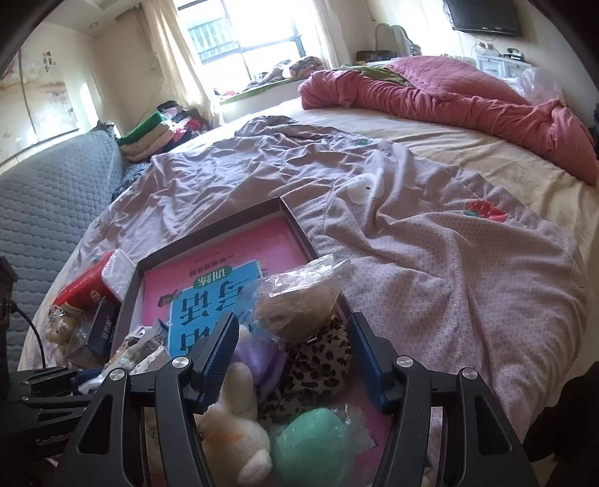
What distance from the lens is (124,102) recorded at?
168.0 cm

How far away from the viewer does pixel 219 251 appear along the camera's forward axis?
0.28 meters

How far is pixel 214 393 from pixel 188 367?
15 millimetres

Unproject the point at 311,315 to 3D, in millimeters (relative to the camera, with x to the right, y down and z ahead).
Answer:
(8, 31, 118)

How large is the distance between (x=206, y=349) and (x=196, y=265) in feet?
0.68

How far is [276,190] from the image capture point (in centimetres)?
36.3

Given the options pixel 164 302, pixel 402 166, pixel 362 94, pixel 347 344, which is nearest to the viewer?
pixel 347 344

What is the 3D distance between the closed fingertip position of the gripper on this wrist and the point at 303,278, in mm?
25

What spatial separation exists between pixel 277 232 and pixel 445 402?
0.24 m

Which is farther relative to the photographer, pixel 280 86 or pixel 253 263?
pixel 280 86

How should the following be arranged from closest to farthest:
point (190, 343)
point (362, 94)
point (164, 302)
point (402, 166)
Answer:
point (190, 343) → point (164, 302) → point (402, 166) → point (362, 94)

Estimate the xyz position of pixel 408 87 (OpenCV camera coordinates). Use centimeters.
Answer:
(37.5, -55.9, 54.4)

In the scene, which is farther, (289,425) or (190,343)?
(190,343)

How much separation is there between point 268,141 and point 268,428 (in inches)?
23.86

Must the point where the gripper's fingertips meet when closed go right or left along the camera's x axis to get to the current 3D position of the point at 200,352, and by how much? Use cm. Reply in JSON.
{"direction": "left", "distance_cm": 4.0}

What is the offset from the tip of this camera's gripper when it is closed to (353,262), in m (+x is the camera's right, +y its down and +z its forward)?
(0.049, -0.031, 0.065)

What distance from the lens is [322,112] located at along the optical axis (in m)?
0.83

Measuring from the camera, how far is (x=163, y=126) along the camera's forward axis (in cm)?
139.2

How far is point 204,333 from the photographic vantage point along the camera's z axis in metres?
0.19

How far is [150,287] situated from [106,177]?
1402 millimetres

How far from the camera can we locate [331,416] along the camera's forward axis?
83 millimetres

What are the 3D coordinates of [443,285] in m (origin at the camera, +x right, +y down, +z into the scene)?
(0.116, 0.023, 0.154)

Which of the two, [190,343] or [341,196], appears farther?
[341,196]

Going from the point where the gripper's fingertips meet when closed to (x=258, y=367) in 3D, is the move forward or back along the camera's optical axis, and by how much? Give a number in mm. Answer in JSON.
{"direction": "back", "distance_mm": 20}

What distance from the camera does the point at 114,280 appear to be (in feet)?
0.71

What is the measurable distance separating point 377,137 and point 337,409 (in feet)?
1.79

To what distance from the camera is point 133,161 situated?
1.41 metres
